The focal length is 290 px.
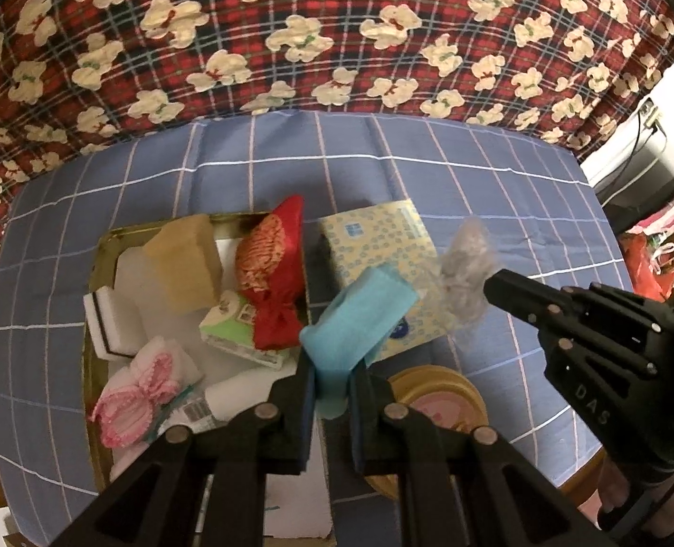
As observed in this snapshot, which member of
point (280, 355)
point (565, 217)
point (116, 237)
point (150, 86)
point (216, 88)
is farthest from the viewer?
point (565, 217)

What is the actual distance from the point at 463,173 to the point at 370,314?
0.351 meters

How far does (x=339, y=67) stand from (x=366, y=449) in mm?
394

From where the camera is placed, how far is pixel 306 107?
14.71 inches

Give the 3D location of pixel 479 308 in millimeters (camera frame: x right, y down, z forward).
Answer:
(85, 20, 156)

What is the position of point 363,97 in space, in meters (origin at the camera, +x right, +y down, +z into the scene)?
(0.040, -0.263, 0.373)

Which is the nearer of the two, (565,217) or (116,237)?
(116,237)

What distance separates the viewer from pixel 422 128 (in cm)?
39.9

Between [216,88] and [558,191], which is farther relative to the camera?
[558,191]

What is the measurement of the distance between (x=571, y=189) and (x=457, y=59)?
13.87 inches

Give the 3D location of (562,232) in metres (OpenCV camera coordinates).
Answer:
(0.375, -0.071, 0.371)

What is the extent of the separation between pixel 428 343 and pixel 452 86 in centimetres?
38.9

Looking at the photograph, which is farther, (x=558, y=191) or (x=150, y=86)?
(x=558, y=191)

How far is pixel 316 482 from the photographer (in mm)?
195

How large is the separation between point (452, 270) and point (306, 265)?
0.508 feet

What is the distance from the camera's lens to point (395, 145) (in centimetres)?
37.0

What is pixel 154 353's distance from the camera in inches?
7.10

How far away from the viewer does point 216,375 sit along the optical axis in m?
0.219

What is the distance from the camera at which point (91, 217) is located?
0.859 ft

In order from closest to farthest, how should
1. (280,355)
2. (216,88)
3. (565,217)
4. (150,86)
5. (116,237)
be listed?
(280,355), (116,237), (150,86), (216,88), (565,217)

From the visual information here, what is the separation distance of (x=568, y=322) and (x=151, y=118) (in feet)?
1.538

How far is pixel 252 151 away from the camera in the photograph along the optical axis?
328 millimetres

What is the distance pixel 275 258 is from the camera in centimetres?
20.1
